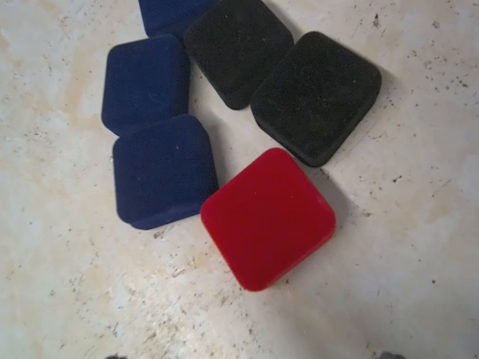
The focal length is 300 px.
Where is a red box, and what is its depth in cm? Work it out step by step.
Location: (269, 221)
Edge pixels: (222, 254), (312, 184)
Size in pixels = sqrt((312 - 222)**2 + (254 - 184)**2) = 114 px
Physical size ~ 5.6 cm
Depth = focal length * physical size / size in pixels = 300 * 5.6 / 114 = 14.7 cm
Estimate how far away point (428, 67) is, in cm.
17.1
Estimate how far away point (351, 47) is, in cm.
18.5
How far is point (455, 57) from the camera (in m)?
0.169
